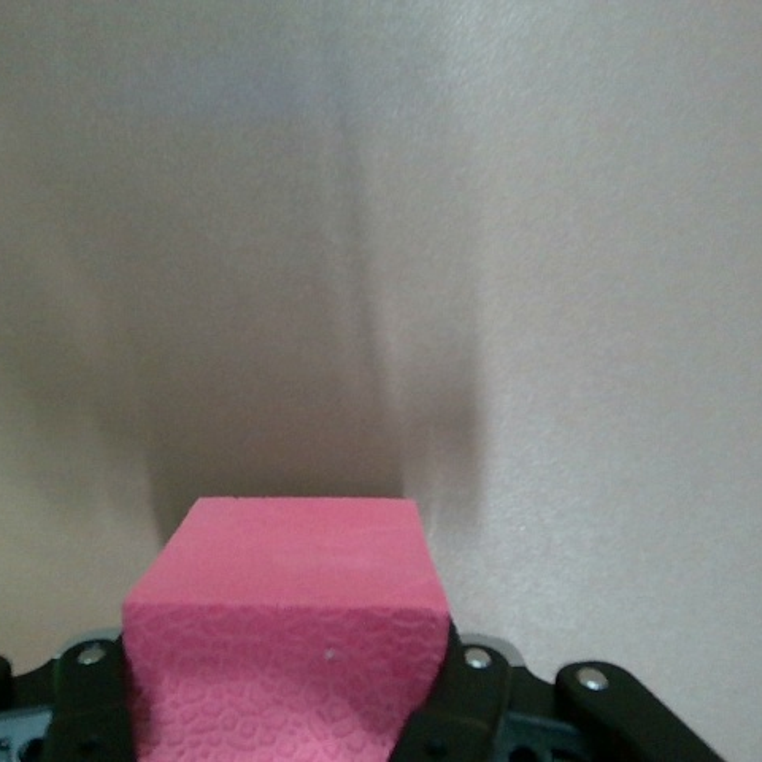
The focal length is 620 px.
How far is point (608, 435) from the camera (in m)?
0.17
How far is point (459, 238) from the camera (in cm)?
16.2
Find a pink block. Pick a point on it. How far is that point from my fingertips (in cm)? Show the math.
Where the fingertips would meet: at (301, 620), depth ≈ 16.4 cm
Pink block: at (288, 623), depth ≈ 11.3 cm
Forward = object depth - fingertip depth = 11.3 - 16.4 = -5.1 cm
Right of the fingertips ≈ 0.1 cm
Down from the fingertips ≈ -1.9 cm
Total distance = √(forward² + right² + down²) = √((-5.1)² + 0.1² + (-1.9)²) = 5.4 cm
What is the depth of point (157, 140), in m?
0.16
